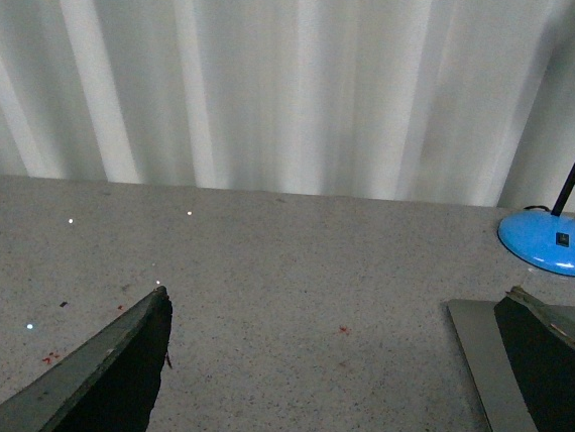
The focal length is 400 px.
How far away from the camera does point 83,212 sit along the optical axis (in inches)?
23.82

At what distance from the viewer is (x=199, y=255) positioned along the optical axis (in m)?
0.52

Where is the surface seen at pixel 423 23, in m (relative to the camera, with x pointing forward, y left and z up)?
(0.503, -0.172, 0.244)

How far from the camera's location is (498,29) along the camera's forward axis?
0.53m

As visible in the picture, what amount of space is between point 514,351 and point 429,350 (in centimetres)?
33.4

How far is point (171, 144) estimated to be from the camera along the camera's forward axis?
672 mm

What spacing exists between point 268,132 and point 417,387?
0.42 meters

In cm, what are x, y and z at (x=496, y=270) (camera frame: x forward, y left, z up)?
(51.1, -27.0, -7.0)

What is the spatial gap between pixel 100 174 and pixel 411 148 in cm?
52.5

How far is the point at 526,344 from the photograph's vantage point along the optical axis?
0.287 ft

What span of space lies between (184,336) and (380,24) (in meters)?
0.45

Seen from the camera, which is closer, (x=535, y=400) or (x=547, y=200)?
(x=535, y=400)

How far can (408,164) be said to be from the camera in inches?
24.41

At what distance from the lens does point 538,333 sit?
0.274ft

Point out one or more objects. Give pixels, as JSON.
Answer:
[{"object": "laptop", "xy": [483, 362]}]

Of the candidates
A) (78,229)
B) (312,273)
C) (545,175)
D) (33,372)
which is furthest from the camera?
(545,175)

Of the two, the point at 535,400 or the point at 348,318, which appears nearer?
the point at 535,400

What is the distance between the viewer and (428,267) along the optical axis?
510 mm
